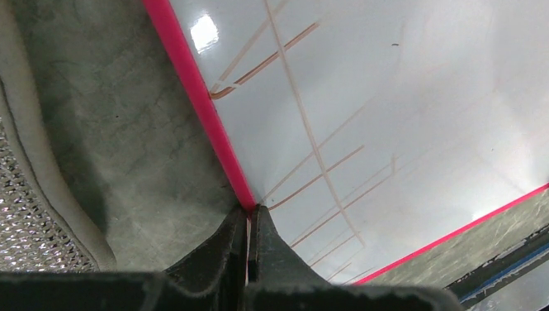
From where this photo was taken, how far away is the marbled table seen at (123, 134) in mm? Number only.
106
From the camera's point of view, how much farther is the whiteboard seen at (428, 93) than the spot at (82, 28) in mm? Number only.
63
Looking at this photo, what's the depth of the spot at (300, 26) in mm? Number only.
106
